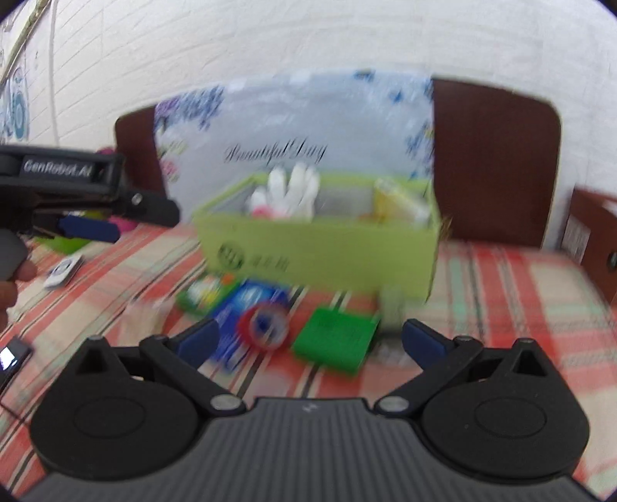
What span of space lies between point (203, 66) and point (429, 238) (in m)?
0.466

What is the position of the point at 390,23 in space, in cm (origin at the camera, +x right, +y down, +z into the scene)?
(11.9, -32.6, 30.6)

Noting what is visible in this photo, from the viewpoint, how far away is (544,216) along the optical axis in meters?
0.335

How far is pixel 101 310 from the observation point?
308 mm

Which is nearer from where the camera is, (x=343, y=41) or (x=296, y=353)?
(x=296, y=353)

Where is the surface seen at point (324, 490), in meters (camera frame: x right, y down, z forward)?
(0.002, 0.038, 0.033)

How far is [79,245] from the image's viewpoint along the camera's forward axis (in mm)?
483

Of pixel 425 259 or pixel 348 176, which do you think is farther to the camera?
pixel 348 176

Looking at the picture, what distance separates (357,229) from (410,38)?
303mm

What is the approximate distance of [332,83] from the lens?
1.169 ft

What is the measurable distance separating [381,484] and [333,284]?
279 mm

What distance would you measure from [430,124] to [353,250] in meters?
0.222

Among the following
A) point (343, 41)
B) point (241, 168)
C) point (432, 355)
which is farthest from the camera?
point (241, 168)

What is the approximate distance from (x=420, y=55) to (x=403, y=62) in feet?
0.095

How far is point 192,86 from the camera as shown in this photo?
0.434 metres

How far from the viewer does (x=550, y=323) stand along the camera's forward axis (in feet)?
0.740

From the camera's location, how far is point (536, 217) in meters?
0.342

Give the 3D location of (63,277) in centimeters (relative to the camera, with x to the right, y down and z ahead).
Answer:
(-41.7, 4.7, 35.3)

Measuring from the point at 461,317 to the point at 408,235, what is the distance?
110 millimetres

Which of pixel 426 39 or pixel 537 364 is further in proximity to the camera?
pixel 426 39

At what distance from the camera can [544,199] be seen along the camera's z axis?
0.325 m

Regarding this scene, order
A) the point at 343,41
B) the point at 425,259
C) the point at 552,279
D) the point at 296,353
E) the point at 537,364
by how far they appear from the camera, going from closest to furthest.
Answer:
the point at 537,364 → the point at 296,353 → the point at 425,259 → the point at 552,279 → the point at 343,41

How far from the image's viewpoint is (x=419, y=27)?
29.7 cm
